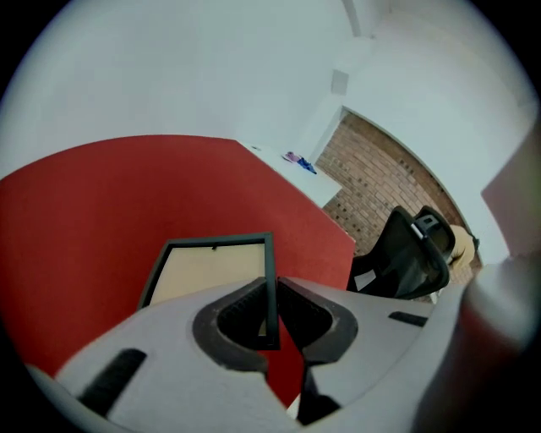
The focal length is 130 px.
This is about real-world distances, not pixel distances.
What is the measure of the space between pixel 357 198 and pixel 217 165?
55.17 inches

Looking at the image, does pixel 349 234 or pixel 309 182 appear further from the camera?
pixel 349 234

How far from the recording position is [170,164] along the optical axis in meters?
0.280

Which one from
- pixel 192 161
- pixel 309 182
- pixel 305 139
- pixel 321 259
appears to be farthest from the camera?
pixel 305 139

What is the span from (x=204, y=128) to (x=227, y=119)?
0.132m

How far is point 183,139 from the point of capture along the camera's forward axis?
41.9cm

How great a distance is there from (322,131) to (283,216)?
1.179 m

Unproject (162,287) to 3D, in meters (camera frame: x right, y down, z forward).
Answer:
(-0.118, 0.079, 0.105)

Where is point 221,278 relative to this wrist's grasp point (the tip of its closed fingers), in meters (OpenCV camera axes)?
(-0.056, 0.008, 0.003)

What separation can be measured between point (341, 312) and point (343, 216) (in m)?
1.546

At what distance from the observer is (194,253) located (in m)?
0.127

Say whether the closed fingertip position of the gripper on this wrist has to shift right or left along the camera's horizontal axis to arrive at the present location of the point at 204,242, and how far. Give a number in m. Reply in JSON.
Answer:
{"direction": "left", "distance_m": 0.080}

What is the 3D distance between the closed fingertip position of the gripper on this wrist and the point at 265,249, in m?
0.028

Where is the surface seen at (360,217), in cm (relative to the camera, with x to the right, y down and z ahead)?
(100.6, 2.3, 126.0)

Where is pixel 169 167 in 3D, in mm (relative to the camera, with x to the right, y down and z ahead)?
(-265, -128, 272)

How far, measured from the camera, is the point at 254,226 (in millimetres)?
267

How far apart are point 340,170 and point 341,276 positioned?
1318 millimetres

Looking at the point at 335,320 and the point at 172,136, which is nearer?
the point at 335,320

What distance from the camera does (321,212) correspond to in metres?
0.467

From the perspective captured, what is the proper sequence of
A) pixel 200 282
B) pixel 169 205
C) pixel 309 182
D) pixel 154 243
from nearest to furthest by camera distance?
pixel 200 282, pixel 154 243, pixel 169 205, pixel 309 182

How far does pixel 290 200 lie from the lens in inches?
16.51

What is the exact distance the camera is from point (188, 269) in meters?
0.117

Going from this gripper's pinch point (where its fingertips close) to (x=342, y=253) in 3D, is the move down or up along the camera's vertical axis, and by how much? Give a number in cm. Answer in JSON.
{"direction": "down", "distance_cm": 6.0}

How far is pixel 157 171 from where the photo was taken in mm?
243

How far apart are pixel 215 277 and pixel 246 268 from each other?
0.106 ft

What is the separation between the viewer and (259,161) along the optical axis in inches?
21.93
